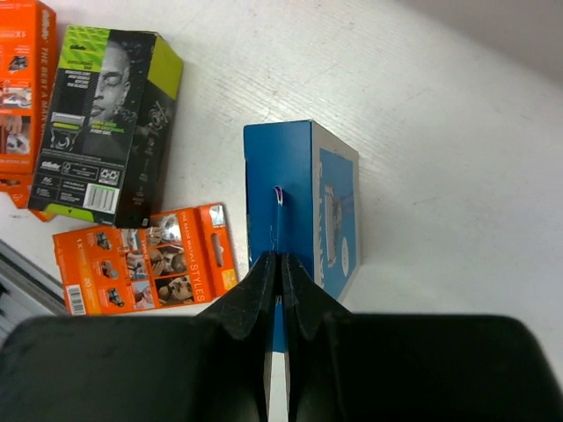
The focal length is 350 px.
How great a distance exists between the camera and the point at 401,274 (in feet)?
1.106

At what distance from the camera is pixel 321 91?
1.111 feet

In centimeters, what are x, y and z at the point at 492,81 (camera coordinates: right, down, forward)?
(19.2, -11.6, 30.9)

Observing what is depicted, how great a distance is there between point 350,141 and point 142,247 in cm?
23.9

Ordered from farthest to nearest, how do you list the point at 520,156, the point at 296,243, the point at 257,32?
the point at 257,32 → the point at 520,156 → the point at 296,243

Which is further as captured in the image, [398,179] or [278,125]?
[398,179]

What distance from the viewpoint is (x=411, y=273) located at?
0.335 meters

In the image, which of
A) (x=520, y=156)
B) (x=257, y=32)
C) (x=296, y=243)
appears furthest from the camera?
(x=257, y=32)

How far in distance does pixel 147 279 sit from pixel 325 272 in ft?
0.816

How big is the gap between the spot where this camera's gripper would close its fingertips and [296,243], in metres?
0.013

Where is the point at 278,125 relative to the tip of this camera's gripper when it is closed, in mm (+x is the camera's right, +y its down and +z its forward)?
(2, -58, 10)

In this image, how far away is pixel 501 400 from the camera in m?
0.029

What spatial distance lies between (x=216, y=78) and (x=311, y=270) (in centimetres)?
27.2

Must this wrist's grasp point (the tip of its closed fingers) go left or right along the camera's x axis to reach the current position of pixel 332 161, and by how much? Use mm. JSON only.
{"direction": "right", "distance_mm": 34}

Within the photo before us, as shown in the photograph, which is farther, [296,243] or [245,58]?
[245,58]

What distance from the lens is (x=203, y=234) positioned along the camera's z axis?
14.06 inches

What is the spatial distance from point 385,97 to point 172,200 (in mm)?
243

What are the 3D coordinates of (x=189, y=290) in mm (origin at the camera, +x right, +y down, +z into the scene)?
(-92, 83, 354)

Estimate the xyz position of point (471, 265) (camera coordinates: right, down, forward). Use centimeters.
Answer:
(18.1, 5.3, 32.4)

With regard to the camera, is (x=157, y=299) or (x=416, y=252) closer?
(x=416, y=252)

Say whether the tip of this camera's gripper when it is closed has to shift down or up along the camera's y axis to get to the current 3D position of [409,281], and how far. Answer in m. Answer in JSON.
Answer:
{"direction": "down", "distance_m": 0.051}

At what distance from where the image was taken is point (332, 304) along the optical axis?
88 mm

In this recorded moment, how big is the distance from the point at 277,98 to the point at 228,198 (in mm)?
114

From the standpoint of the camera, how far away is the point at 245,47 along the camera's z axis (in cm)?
35.0

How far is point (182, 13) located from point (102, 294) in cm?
31.2

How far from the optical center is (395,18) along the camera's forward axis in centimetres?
32.1

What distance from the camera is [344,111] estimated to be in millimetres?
336
